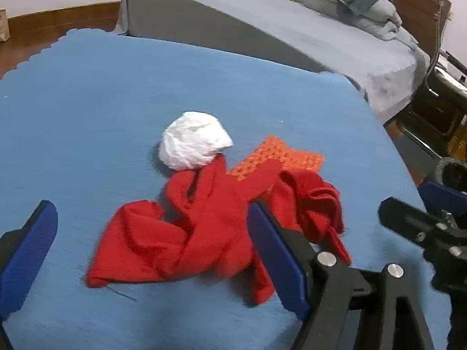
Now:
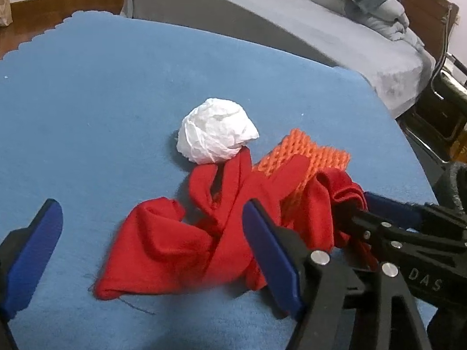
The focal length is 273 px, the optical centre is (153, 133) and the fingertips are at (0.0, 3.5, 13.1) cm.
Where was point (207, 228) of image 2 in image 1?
[183, 225]
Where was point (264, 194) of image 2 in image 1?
[235, 195]
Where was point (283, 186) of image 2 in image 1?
[253, 188]
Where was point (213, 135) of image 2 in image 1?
[189, 145]
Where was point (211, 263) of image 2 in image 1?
[183, 254]
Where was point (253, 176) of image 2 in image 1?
[226, 180]
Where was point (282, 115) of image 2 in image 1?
[262, 122]
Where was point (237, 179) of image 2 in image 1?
[211, 183]
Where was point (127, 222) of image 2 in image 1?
[112, 221]
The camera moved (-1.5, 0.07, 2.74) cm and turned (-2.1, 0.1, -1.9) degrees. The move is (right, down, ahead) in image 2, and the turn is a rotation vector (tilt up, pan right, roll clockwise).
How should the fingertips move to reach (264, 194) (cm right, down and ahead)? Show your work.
Same point in image 1: (235, 195)
Lens distortion: too large to triangulate
Depth ≈ 16.2 cm
Right of the camera ≈ 7.2 cm
Down from the camera ≈ 3.9 cm
Offset = (right, down, depth) - fingertips = (7.2, 3.9, 16.2) - (0.0, 3.5, 13.1) = (7.2, 0.4, 3.1) cm
Between the fingers? no
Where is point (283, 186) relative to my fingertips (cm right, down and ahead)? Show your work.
Same point in image 1: (253, 188)
Lens distortion: too large to triangulate
Depth ≈ 17.2 cm
Right of the camera ≈ 9.0 cm
Down from the camera ≈ 3.7 cm
Offset = (right, down, depth) - fingertips = (9.0, 3.7, 17.2) - (0.0, 3.5, 13.1) = (9.0, 0.2, 4.1) cm
Between the fingers? no
